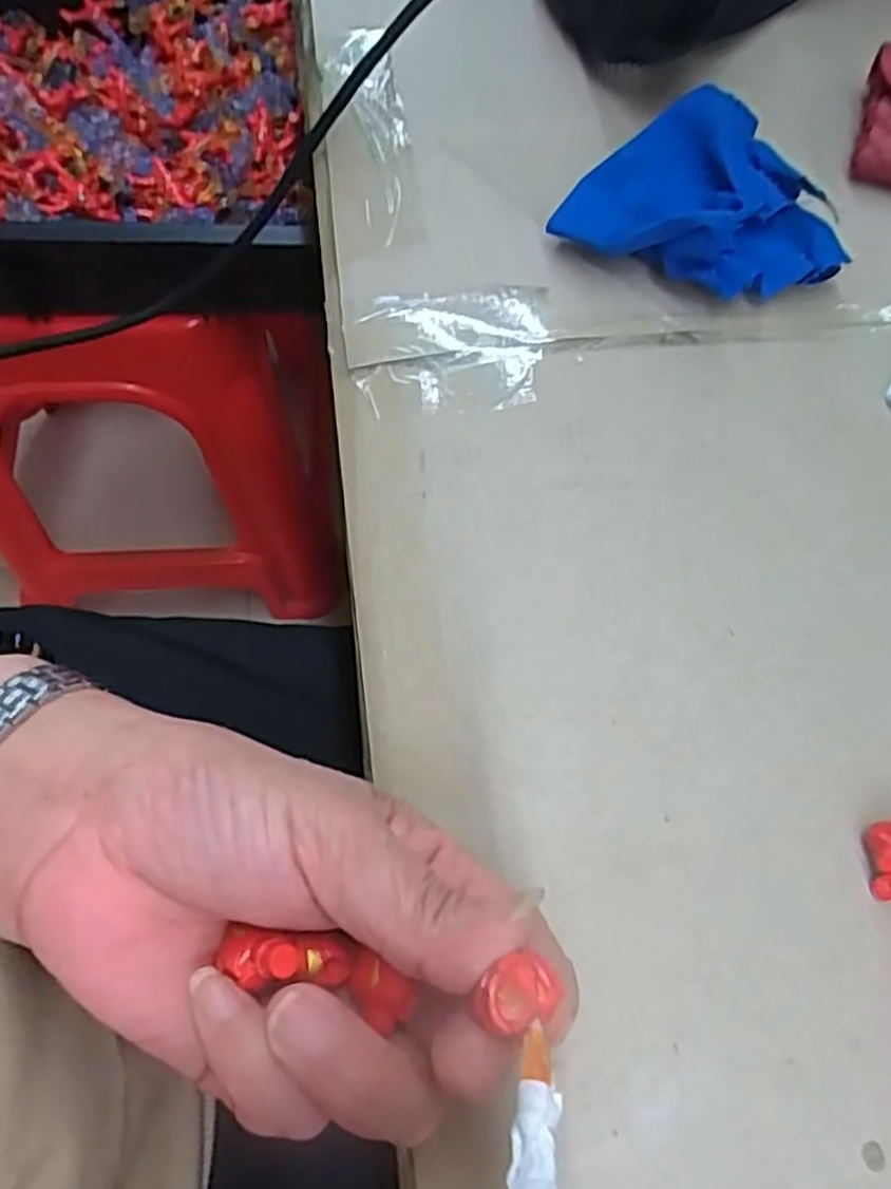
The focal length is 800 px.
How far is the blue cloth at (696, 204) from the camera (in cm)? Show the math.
Opposite edges: (672, 102), (829, 279)
True span ≈ 9.1 cm
Span in the image = √((829 − 672)² + (279 − 102)²) = 237 px
Depth = focal length × true span / span in the image = 800 × 9.1 / 237 = 30.7 cm
